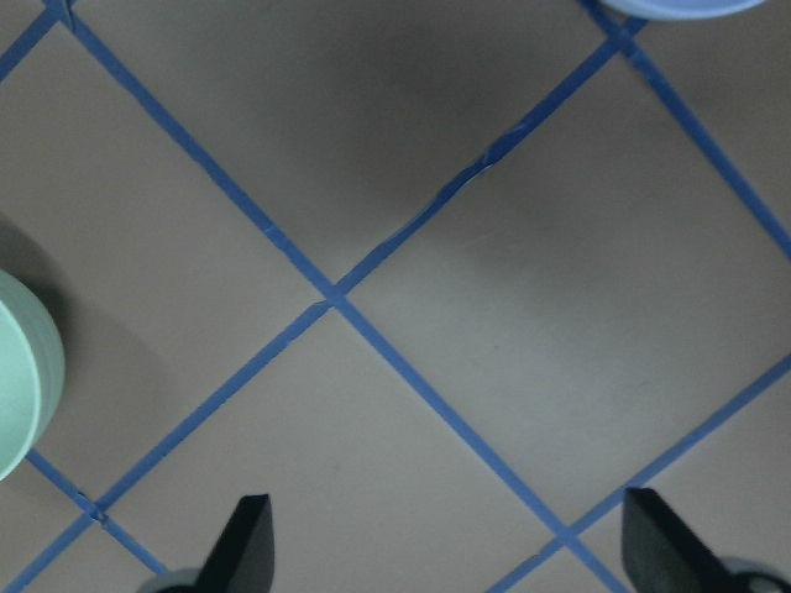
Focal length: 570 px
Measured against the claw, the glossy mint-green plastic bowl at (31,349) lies left.
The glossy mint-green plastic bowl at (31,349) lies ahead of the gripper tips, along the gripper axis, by 142 millimeters.
